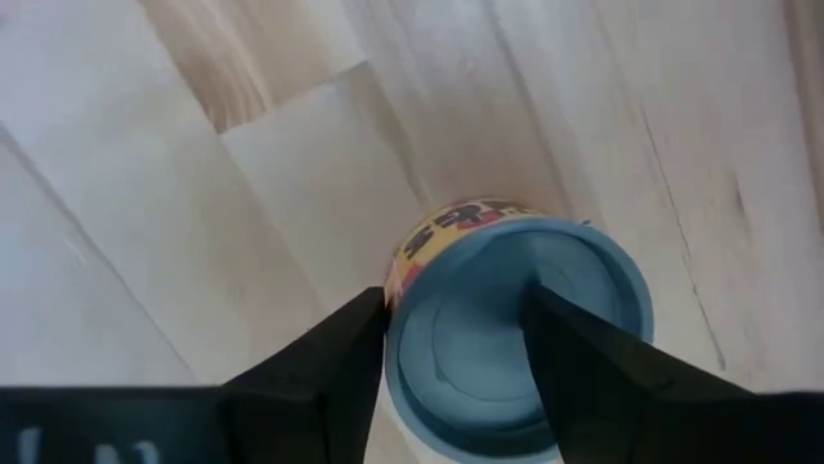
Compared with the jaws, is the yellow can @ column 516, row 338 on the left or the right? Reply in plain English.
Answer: Relative to the gripper, the yellow can @ column 516, row 338 is on the right.
